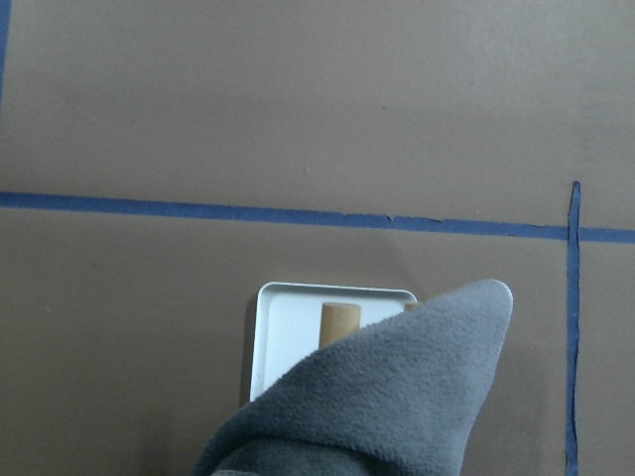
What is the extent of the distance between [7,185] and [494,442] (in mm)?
369

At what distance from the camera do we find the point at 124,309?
0.30 meters

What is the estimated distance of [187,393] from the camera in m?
0.30

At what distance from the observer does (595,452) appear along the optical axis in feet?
1.07

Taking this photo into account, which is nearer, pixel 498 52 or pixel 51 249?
pixel 51 249

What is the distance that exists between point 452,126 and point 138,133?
0.22m

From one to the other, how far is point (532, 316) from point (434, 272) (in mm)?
78

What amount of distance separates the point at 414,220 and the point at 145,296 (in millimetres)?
189

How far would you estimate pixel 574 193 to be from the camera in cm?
33.6

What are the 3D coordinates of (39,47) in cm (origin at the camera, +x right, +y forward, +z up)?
(-18.6, 30.7, 13.0)

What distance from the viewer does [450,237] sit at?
32.5 cm

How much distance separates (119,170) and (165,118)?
46 mm

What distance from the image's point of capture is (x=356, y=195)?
32.1 centimetres

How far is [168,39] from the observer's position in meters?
0.32

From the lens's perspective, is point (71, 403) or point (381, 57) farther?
point (381, 57)

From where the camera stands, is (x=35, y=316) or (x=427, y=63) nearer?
(x=35, y=316)

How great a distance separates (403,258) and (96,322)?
0.681ft

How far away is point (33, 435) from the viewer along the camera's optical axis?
11.41 inches

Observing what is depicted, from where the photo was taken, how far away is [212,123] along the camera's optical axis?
314mm

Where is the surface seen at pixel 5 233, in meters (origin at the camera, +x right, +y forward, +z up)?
(-0.201, 0.296, 0.005)

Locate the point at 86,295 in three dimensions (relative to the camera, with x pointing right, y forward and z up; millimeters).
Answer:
(-150, 299, -35)
